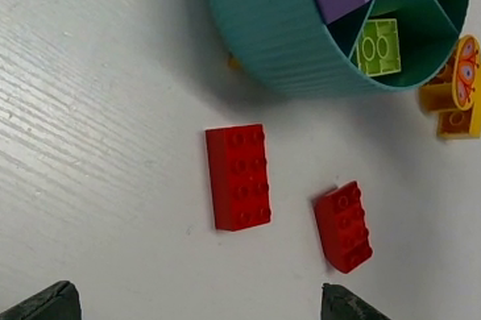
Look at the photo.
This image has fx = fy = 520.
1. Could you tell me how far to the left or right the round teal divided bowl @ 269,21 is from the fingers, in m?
0.031 to the right
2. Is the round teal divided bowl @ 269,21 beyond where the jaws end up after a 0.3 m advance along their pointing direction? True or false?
False.
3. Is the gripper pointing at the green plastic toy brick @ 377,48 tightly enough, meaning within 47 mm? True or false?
False.
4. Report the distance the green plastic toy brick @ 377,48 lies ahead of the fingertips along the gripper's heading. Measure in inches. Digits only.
7.7
